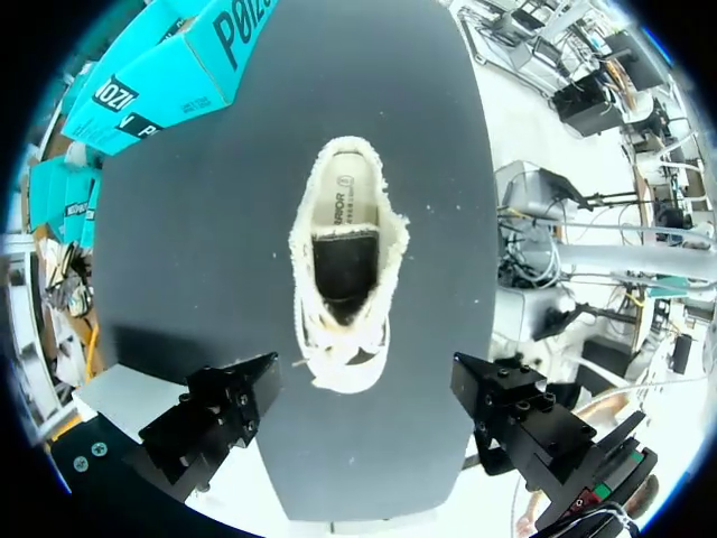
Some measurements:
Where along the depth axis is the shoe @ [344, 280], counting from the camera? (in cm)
Around 20.0 cm.
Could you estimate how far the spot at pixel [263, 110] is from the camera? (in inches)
Around 9.0 in.
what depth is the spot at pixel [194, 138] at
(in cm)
Around 21.5 cm.
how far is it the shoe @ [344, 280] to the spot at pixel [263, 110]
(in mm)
Around 247 mm.
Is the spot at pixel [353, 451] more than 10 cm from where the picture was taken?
Yes.
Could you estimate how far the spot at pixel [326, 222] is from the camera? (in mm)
Around 238 mm.
